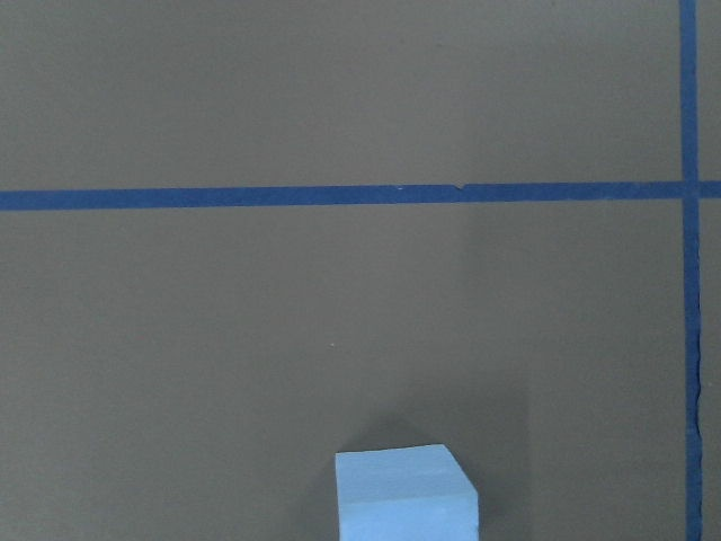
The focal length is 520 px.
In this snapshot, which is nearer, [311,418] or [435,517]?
[435,517]

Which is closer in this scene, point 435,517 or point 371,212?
point 435,517

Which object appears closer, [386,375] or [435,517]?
[435,517]

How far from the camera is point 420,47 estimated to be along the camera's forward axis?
25.0 centimetres

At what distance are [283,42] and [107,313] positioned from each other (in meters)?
0.154

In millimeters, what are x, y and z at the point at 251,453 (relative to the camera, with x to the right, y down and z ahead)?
(-53, 88, 254)

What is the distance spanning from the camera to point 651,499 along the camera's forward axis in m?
0.259

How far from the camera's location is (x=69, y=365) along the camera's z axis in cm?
25.1

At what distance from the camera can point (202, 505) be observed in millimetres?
254

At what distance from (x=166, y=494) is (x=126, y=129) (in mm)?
177

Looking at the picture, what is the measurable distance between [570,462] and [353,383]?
4.49 inches

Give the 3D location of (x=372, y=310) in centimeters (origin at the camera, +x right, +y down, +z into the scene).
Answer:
(0.6, 1.8, 25.3)

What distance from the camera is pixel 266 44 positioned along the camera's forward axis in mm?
248

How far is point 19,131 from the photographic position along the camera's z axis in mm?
247

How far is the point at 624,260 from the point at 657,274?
1.8 centimetres

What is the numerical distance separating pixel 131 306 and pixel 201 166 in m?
0.075

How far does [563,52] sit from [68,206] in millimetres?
248

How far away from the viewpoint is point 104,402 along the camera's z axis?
25.2cm

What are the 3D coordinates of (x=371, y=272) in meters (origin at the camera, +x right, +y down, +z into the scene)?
(0.005, 0.000, 0.252)

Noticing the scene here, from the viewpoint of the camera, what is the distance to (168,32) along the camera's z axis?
9.72 inches

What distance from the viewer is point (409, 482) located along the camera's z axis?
0.216m
